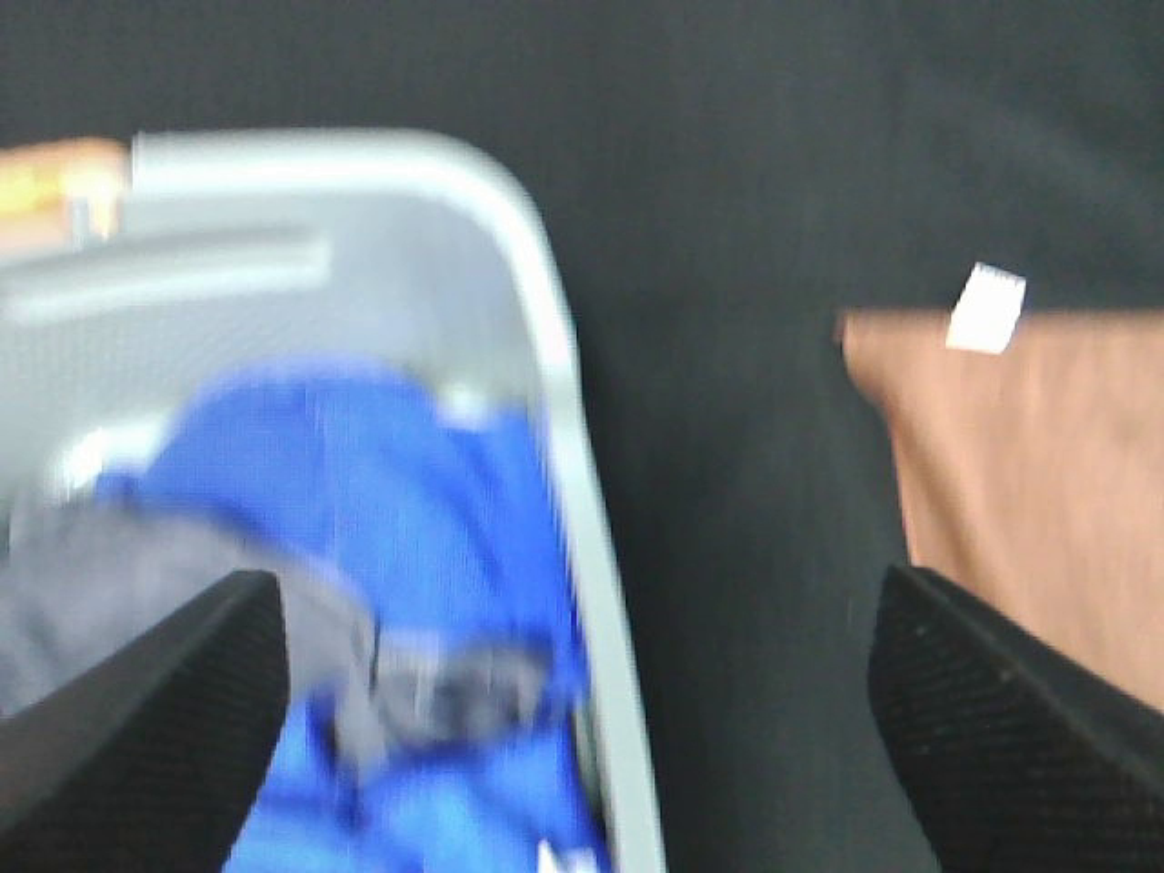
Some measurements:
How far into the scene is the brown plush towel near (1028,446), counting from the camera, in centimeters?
43.2cm.
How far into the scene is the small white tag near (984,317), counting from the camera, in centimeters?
45.3cm.
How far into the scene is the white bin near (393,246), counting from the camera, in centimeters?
32.9cm.
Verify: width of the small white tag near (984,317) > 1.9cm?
yes
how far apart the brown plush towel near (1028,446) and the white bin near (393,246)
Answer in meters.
They're about 0.310m apart.
